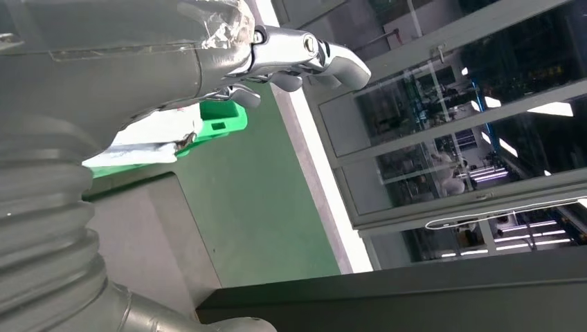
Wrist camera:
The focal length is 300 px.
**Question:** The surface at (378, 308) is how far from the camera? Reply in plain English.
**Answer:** The image puts the surface at (378, 308) at a depth of 21.1 cm.

